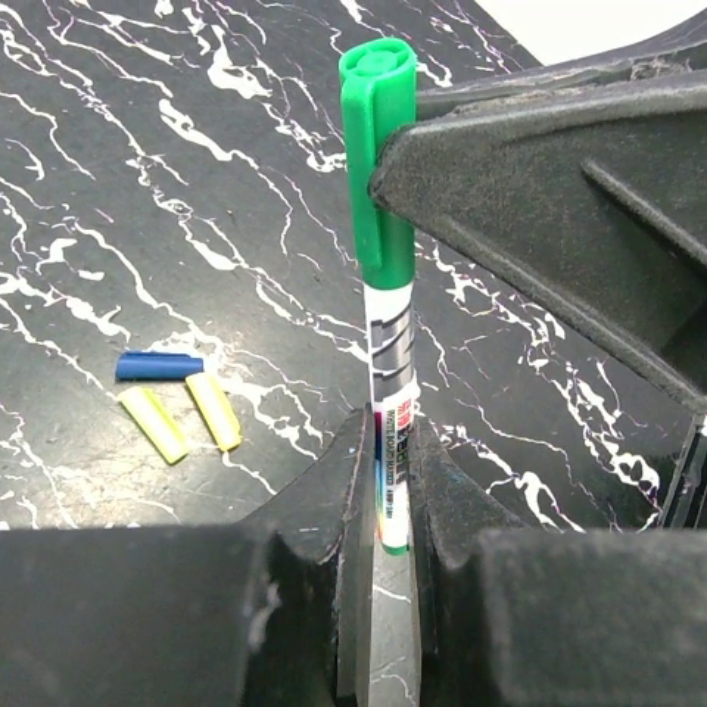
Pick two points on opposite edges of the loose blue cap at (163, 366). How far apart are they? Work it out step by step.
Physical size: about 4.1 cm
Endpoints: (117, 366), (203, 366)
Size in pixels = 203 - 117 = 86 px
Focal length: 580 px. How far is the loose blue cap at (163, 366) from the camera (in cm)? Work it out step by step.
Depth = focal length * physical size / size in pixels = 580 * 4.1 / 86 = 27.7 cm
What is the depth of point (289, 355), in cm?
32.9
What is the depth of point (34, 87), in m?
0.32
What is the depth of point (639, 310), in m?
0.12
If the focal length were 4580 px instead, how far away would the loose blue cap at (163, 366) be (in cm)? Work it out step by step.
Depth = focal length * physical size / size in pixels = 4580 * 4.1 / 86 = 218.3 cm
